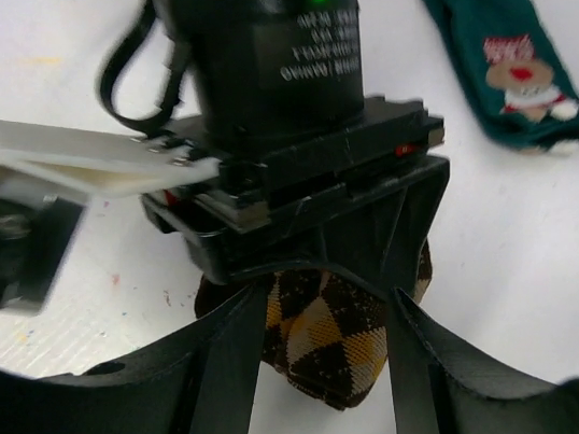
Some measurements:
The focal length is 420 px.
[INFO] required lateral move for the fabric at pixel [527, 105]: right
[INFO] the fabric at pixel [527, 105] forward distance from tips along the gripper's axis: 181 millimeters
